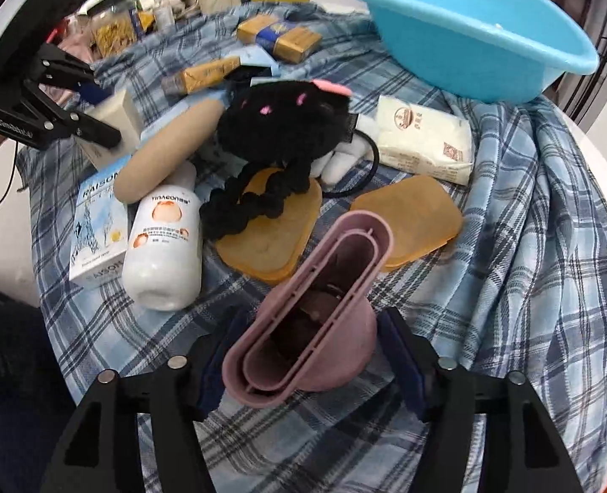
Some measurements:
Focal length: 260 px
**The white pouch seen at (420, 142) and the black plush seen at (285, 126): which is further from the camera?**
the white pouch

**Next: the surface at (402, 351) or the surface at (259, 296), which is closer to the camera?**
the surface at (402, 351)

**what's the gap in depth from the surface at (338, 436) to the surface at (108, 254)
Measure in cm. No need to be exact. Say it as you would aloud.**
three centimetres

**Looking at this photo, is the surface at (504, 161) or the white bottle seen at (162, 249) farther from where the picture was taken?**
the surface at (504, 161)

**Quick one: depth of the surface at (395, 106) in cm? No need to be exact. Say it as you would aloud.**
fifteen centimetres

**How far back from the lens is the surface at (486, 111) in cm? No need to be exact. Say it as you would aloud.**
sixteen centimetres

